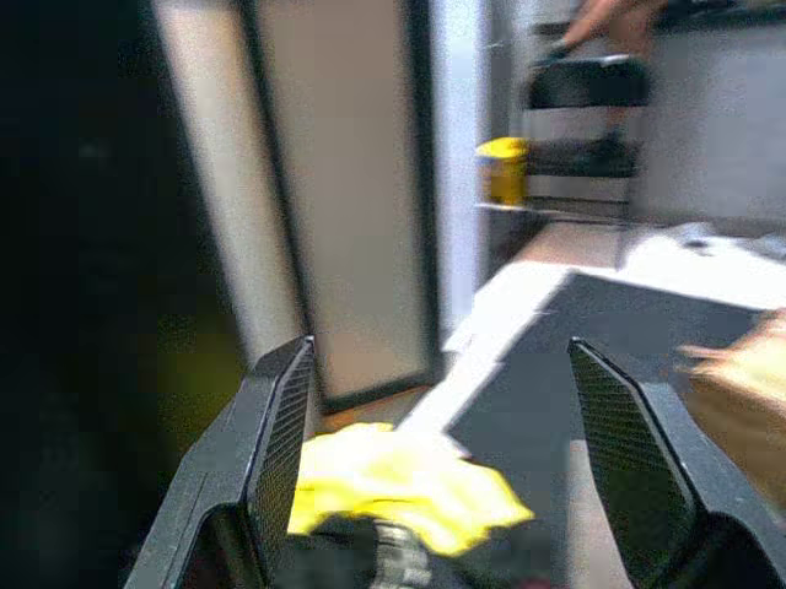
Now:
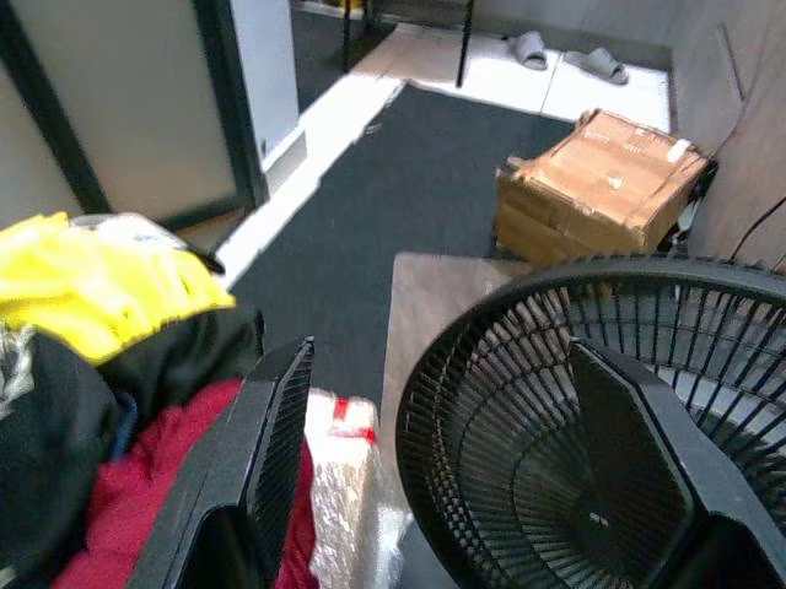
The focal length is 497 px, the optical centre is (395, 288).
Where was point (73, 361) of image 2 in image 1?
[442, 558]
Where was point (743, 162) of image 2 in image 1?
out of view
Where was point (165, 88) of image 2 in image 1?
[386, 291]
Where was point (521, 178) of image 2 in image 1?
[710, 372]
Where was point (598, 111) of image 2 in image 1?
out of view
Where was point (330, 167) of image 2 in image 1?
[504, 349]
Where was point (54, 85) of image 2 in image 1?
[313, 292]
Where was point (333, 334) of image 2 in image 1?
hidden
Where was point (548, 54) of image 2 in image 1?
[712, 241]
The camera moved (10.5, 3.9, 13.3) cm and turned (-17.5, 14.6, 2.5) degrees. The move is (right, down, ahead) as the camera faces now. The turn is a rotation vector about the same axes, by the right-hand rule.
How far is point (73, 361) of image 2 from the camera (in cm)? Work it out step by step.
Match in image 1: (442, 558)
Lens distortion: small
Without the rotation = (442, 558) rotated by (17.5, -14.6, -2.5) degrees = (323, 386)
Disparity in x = 323 - 73 = 250 px
Pixels from centre = 323 - 395 = -72 px
Depth = (focal length * move right - pixels from centre * move ahead) / disparity = (497 * 10.5 - (-72) * 13.3) / 250 = (5218.5 - (-957.6)) / 250 = 6176.1 / 250 = 24.7 cm
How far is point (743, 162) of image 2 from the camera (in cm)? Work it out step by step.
Match in image 1: out of view, so can't triangulate
Depth: about 85.0 cm
